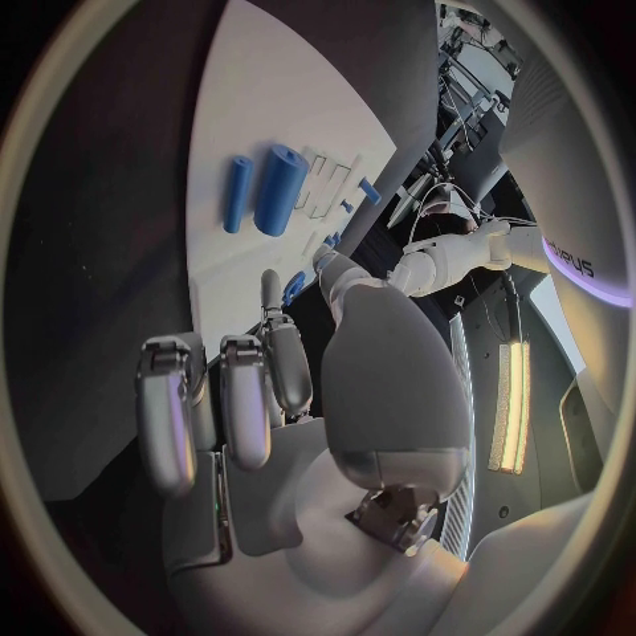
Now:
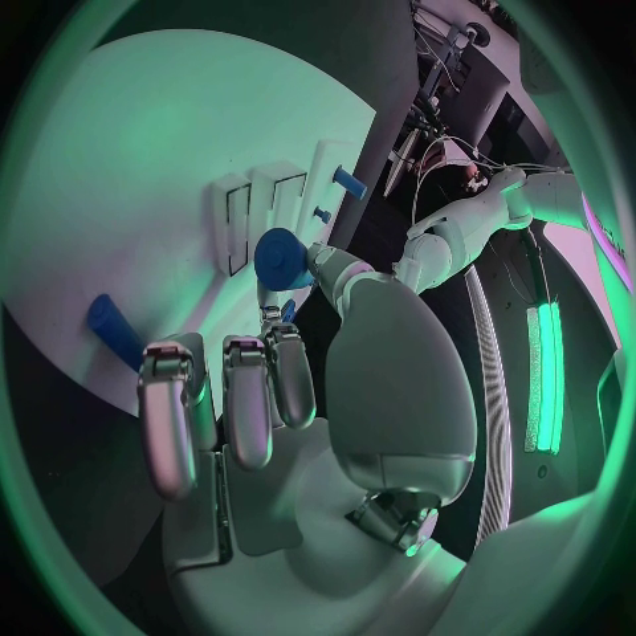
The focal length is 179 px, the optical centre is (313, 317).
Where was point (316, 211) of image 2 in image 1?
[343, 202]
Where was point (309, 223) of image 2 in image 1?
[336, 209]
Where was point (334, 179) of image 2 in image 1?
[359, 185]
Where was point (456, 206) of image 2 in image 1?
[446, 238]
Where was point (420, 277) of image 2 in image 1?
[408, 281]
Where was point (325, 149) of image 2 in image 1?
[360, 160]
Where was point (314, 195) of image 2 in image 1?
[345, 190]
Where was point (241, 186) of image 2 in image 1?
[322, 156]
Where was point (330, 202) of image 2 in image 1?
[351, 202]
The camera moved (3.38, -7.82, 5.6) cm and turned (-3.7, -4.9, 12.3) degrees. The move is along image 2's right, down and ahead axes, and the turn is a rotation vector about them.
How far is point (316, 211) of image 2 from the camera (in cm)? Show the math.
Match in image 1: (343, 202)
Lens distortion: too large to triangulate
Depth ≈ 21.1 cm
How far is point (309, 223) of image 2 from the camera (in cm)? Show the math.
Match in image 1: (336, 209)
Lens distortion: too large to triangulate
Depth ≈ 21.7 cm
